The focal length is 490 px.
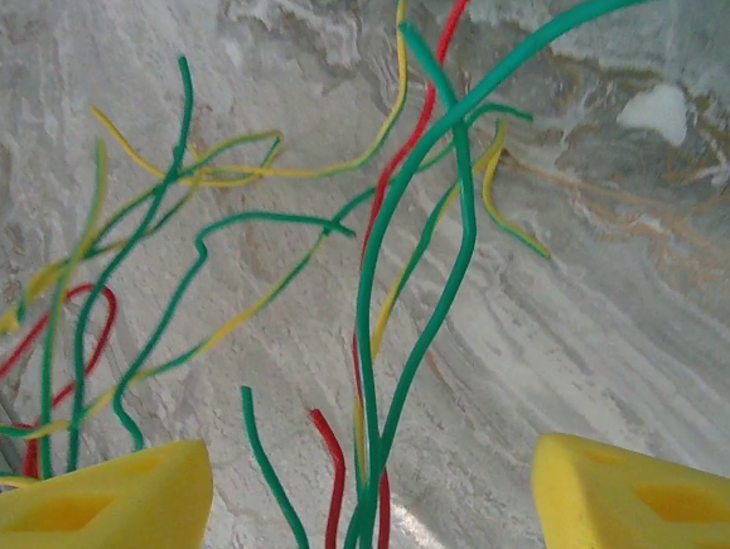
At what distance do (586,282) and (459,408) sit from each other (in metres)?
0.062

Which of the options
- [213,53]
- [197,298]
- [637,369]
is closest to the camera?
[637,369]

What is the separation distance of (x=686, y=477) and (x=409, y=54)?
18.4 centimetres

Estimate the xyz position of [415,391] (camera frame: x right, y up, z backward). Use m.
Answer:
(0.019, -0.044, -0.185)

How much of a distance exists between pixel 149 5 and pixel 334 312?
0.233 metres

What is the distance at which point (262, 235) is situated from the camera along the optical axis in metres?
0.230

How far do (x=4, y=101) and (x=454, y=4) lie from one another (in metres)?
0.347

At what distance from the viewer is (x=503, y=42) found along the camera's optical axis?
7.39 inches

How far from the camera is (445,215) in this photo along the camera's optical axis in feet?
0.620

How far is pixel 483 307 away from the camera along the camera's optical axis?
17.7 centimetres

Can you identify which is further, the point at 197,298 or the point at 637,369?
the point at 197,298

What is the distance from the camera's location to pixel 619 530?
6.4 cm

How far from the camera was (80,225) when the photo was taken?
298 mm

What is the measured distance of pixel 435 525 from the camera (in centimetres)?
17.4

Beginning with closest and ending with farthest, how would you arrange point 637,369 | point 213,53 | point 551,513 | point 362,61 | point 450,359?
point 551,513 < point 637,369 < point 450,359 < point 362,61 < point 213,53

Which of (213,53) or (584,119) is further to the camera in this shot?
(213,53)

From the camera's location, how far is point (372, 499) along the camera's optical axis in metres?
0.185

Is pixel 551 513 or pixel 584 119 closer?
pixel 551 513

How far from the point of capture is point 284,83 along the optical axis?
0.777ft

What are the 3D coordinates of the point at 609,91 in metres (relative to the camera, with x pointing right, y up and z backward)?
(0.084, 0.063, -0.167)

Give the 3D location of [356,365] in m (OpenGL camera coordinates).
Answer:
(-0.004, -0.036, -0.197)

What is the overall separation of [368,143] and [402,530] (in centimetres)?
15.3
